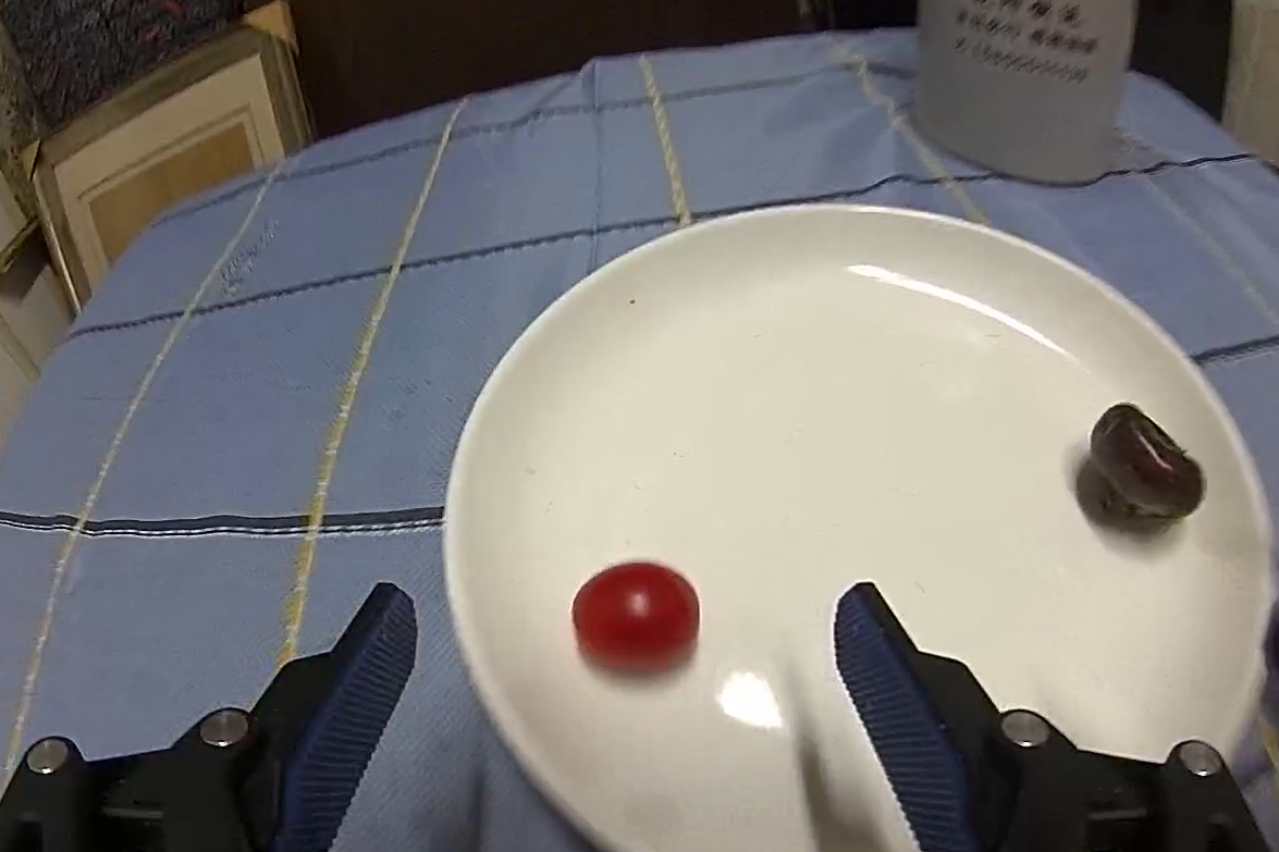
Prompt: How wide do my fingers need to spread to hold the red tomato, in cm?
Response: The red tomato: about 3 centimetres.

Prompt: How far away from the viewer does the red tomato sit, in cm?
Response: Maybe 16 centimetres.

Prompt: depth of the cloth @ x=127, y=564
(in cm)
Response: I'd estimate 23 centimetres.

Prompt: how far away is the white plate from the camera in this shot
(in cm)
Response: About 23 centimetres from the camera.

